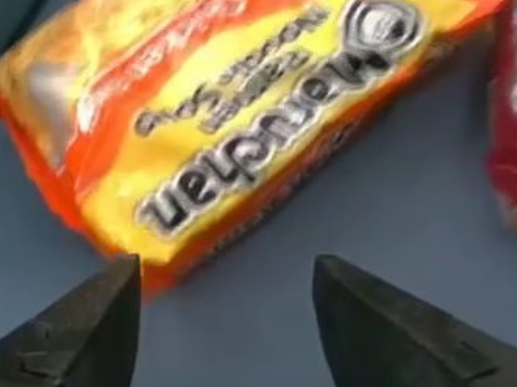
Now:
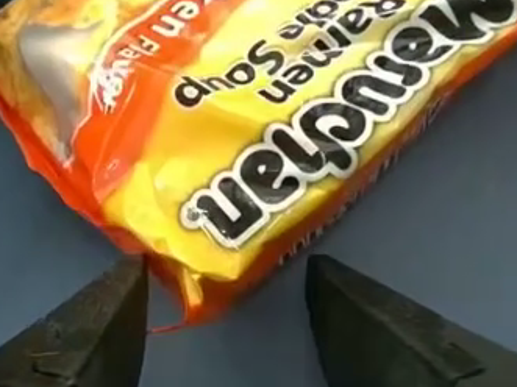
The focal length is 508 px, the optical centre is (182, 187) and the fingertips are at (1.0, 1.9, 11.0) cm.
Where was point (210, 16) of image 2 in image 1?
[169, 62]
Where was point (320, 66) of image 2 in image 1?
[244, 107]
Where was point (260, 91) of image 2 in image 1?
[197, 124]
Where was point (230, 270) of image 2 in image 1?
[164, 256]
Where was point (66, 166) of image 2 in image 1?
[57, 176]
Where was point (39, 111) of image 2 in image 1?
[41, 131]
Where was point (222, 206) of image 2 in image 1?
[162, 210]
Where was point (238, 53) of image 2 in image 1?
[186, 94]
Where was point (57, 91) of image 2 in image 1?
[54, 116]
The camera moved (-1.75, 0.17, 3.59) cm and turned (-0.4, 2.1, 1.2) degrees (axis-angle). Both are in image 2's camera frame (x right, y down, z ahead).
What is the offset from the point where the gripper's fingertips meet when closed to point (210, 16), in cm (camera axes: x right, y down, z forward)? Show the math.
In image 1: (169, 62)
Lens distortion: small
Corrected for the turn = (169, 62) rotated by (0.4, -2.1, -1.2) degrees = (148, 59)
Parallax in x = 148 − 210 = -62 px
Pixels from centre = 148 − 182 = -34 px
Depth = (focal length × move right − pixels from centre × move ahead) ÷ parallax = (508 × (-1.75) − (-34) × 3.59) ÷ (-62) = (-889 − (-122.06)) ÷ (-62) = -766.94 ÷ (-62) = 12.4 cm
Right of the camera = (x − centre x) × depth ÷ focal length = (210 − 182) × 12.4 ÷ 508 = 0.7 cm
Down from the camera = (y − centre y) × depth ÷ focal length = (16 − 187) × 12.4 ÷ 508 = -4.2 cm
From the fingertips = (right, down, depth) − fingertips = (0.7, -4.2, 12.4) − (1.0, 1.9, 11.0) = (-0.3, -6.1, 1.4) cm
Between the fingers? no
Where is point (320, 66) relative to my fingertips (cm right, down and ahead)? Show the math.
In image 1: (244, 107)
Lens distortion: small
Corrected for the turn = (244, 107) rotated by (0.4, -2.1, -1.2) degrees = (224, 103)
Parallax in x = 224 − 320 = -96 px
Pixels from centre = 224 − 182 = 42 px
Depth = (focal length × move right − pixels from centre × move ahead) ÷ parallax = (508 × (-1.75) − 42 × 3.59) ÷ (-96) = (-889 − 150.78) ÷ (-96) = -1039.78 ÷ (-96) = 10.8 cm
Right of the camera = (x − centre x) × depth ÷ focal length = (320 − 182) × 10.8 ÷ 508 = 2.9 cm
Down from the camera = (y − centre y) × depth ÷ focal length = (66 − 187) × 10.8 ÷ 508 = -2.6 cm
From the fingertips = (right, down, depth) − fingertips = (2.9, -2.6, 10.8) − (1.0, 1.9, 11.0) = (1.9, -4.5, -0.2) cm
Between the fingers? no
